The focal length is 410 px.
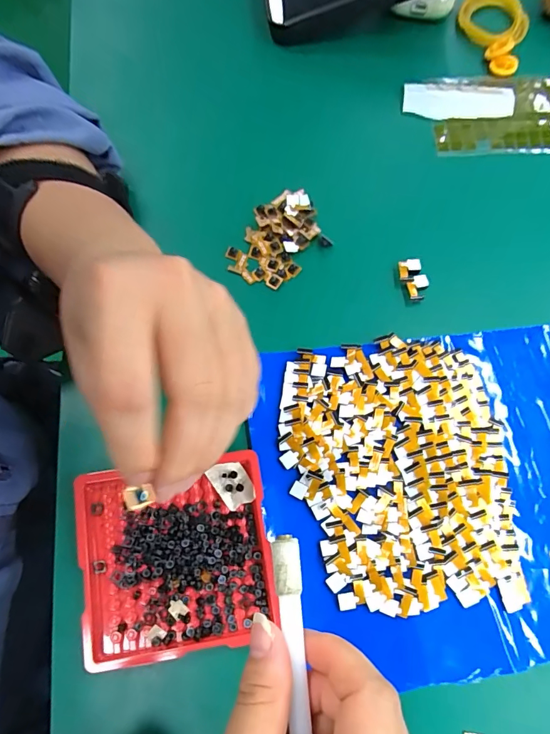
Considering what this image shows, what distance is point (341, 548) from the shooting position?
0.207 m

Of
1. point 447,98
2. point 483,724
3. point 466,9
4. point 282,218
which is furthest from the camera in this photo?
point 466,9

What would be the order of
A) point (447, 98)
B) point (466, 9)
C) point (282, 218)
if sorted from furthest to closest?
point (466, 9)
point (447, 98)
point (282, 218)

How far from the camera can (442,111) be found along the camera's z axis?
14.31 inches

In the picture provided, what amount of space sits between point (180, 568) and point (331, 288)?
396mm

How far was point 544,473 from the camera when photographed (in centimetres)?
23.0

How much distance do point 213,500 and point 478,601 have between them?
0.154 metres

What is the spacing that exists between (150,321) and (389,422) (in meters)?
0.156

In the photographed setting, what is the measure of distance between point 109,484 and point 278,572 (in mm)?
121

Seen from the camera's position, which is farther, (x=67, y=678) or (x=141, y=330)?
(x=67, y=678)

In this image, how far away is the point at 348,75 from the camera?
384mm

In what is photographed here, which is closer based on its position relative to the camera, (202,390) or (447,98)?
(202,390)

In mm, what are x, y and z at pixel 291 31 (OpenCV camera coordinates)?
(14, -240, 378)

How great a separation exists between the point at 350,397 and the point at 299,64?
11.44 inches

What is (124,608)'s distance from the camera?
0.191m

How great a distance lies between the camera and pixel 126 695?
176 mm

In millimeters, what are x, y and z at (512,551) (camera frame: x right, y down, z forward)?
(131, 104, 205)

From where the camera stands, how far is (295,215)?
1.015ft

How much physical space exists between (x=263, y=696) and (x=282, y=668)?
0.010 m

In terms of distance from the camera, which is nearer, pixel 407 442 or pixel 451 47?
pixel 407 442

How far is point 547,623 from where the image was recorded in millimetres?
189

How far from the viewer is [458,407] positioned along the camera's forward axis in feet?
0.805

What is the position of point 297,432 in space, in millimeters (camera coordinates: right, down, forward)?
(14, 42, 236)
